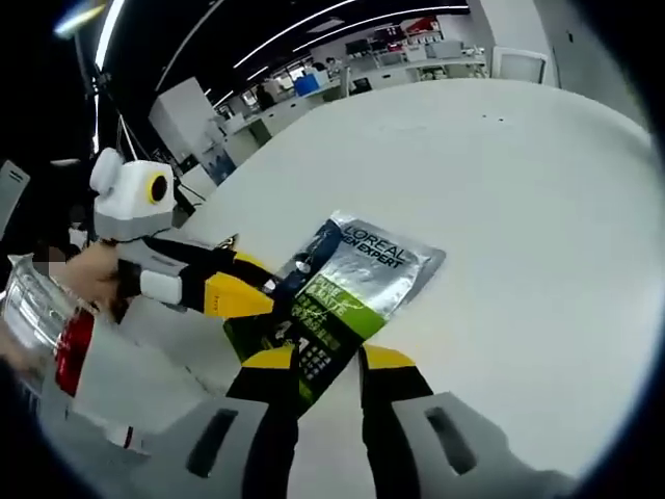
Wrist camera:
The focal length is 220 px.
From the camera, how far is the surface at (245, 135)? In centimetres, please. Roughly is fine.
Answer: 304 centimetres or so.
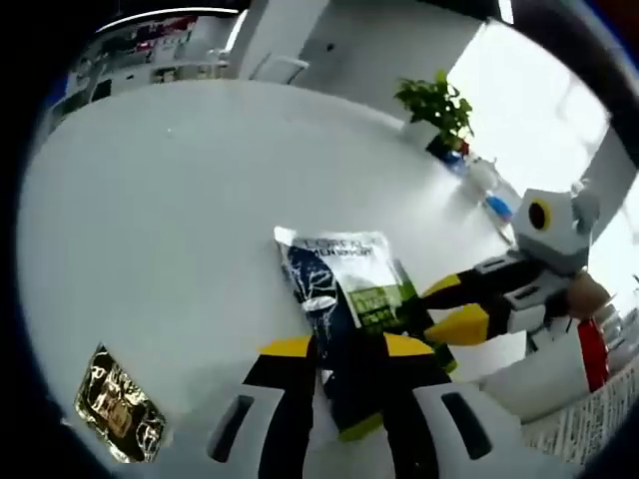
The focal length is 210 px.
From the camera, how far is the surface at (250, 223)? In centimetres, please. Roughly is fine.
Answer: 16 centimetres or so.
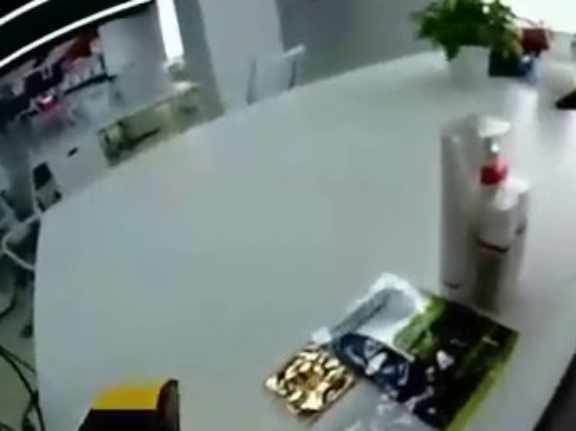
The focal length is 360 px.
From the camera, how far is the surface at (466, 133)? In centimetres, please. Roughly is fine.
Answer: 23 centimetres or so.
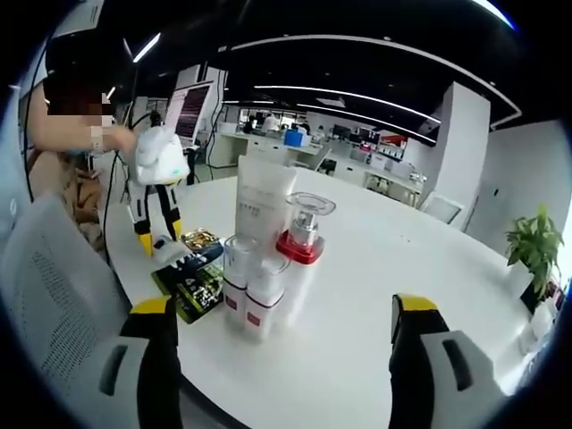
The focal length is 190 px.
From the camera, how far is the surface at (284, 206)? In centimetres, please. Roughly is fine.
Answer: 16 centimetres or so.
